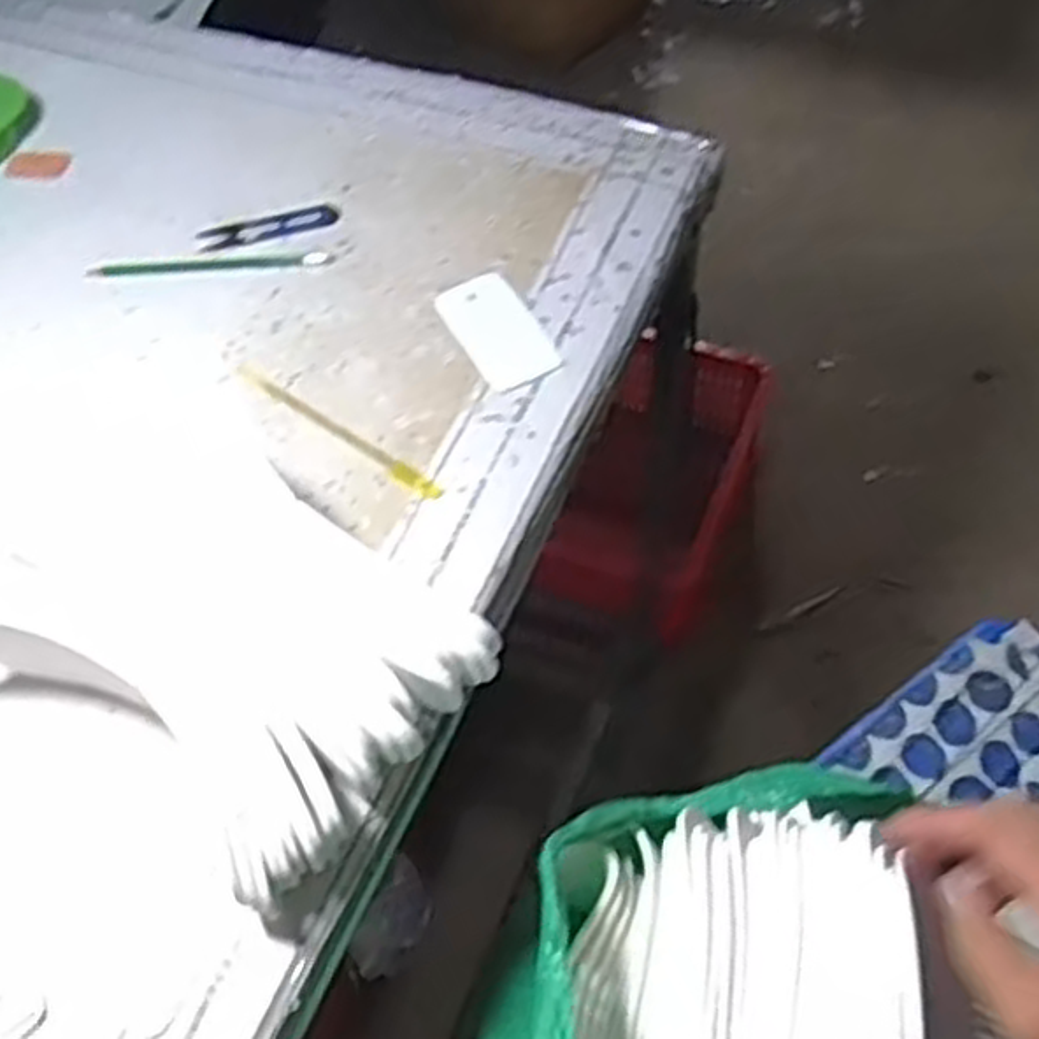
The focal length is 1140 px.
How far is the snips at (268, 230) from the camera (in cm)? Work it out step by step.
Edges: (200, 242), (341, 212)
Actual span ≈ 10.9 cm
Span in the image = √((341 - 200)² + (242 - 212)²) = 144 px
Distance = focal length × actual span / span in the image = 1140 × 10.9 / 144 = 86.3 cm
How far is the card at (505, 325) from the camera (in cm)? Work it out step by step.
Edges: (462, 283), (532, 381)
Actual span ≈ 8.2 cm
Span in the image = √((532 - 462)² + (381 - 283)²) = 120 px
Distance = focal length × actual span / span in the image = 1140 × 8.2 / 120 = 77.9 cm
